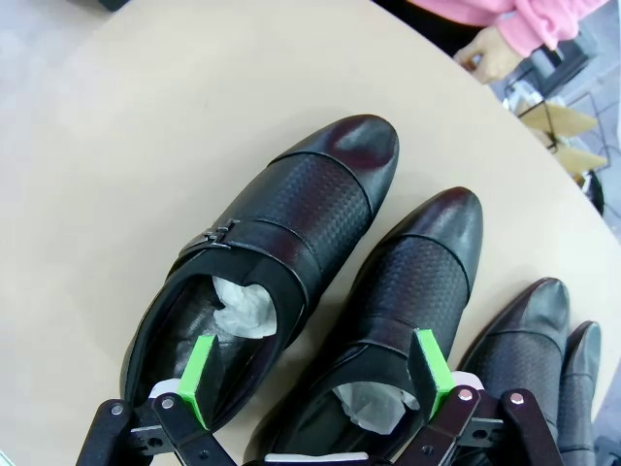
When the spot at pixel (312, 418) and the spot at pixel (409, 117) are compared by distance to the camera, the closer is the spot at pixel (312, 418).
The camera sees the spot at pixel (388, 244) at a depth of 251 mm.
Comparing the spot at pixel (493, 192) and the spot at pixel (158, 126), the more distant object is the spot at pixel (493, 192).
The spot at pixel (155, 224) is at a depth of 251 mm.
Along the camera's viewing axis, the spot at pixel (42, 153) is 241 mm out.
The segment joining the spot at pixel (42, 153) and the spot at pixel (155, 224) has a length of 136 mm.
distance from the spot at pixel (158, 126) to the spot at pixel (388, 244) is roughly 206 mm
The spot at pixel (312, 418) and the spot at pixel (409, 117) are 262 mm apart.
